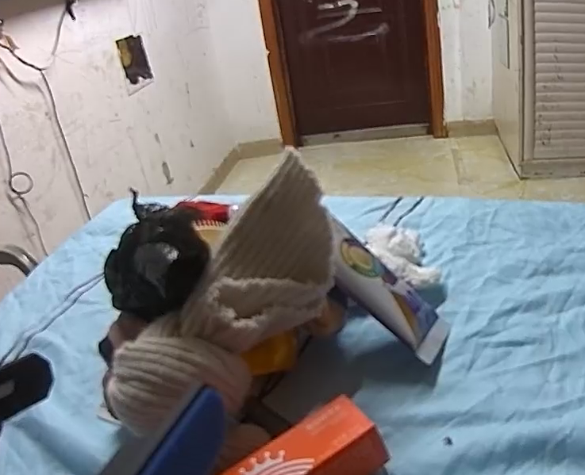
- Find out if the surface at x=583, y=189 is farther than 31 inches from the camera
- yes
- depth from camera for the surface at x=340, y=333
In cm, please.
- around 26.6 centimetres
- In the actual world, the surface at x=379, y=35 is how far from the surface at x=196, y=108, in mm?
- around 1006 millimetres
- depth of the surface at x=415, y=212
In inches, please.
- around 14.1 inches
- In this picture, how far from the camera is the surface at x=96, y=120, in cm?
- around 157.7 centimetres
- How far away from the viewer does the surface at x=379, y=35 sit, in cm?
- around 238.3 centimetres
